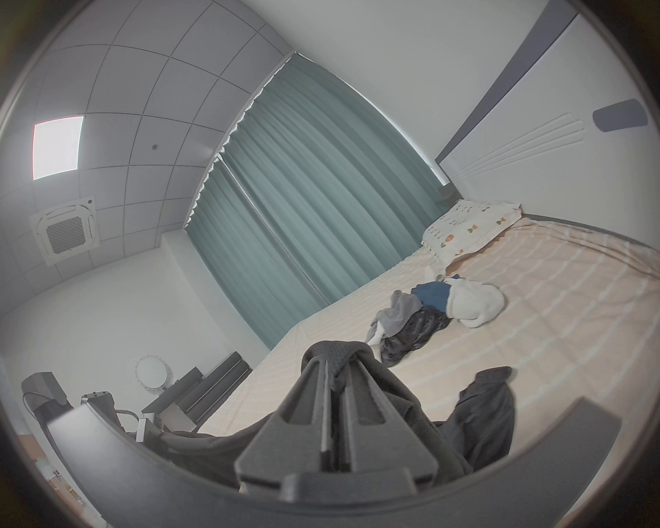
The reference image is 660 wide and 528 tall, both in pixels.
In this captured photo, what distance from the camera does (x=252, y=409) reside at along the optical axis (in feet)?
2.35

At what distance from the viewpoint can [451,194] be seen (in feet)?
3.70

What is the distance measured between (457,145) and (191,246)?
3794 mm

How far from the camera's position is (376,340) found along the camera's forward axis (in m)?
0.49

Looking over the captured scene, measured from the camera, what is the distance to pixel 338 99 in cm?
137.4

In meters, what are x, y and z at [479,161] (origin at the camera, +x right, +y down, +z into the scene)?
(0.653, -0.447, 0.566)

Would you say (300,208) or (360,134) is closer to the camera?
(360,134)

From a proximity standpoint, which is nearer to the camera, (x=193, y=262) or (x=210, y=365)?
(x=210, y=365)

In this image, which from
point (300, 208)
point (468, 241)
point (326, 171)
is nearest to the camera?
point (468, 241)

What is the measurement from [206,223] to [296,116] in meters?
2.10

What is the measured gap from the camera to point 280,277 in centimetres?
226.9

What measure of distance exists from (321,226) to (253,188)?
3.329ft

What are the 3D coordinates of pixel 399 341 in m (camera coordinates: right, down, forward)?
(0.205, 0.224, 0.474)

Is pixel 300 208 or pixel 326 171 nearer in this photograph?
pixel 326 171

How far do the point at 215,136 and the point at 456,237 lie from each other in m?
2.78

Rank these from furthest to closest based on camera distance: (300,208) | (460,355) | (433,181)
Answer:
(300,208) → (433,181) → (460,355)

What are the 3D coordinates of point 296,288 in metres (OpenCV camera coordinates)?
(-0.419, 0.308, 2.230)

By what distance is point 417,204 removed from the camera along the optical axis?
1.49m

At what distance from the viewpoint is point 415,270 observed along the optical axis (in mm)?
985

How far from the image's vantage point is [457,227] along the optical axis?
713 millimetres

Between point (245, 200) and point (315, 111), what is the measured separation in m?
1.34

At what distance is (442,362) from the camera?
35.7 centimetres

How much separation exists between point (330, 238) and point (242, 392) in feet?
5.17
